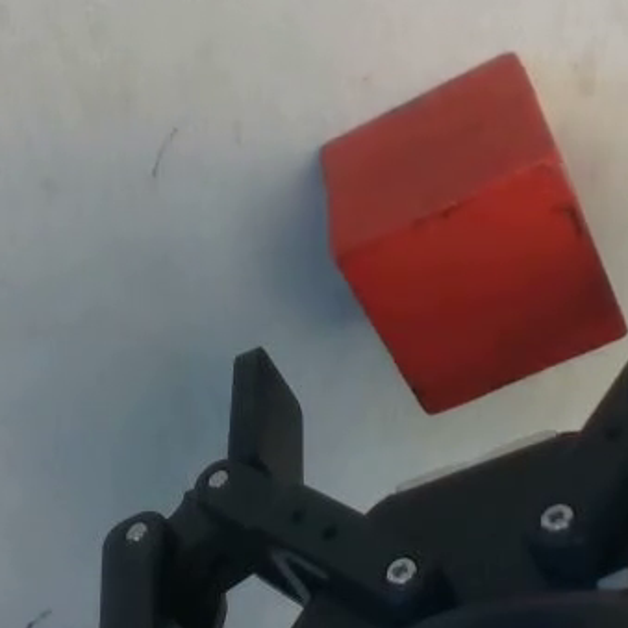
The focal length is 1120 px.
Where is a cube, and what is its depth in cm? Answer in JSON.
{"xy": [473, 226], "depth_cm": 22.2}
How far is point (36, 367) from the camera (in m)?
0.303
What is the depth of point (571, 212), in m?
0.221
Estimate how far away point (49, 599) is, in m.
0.363
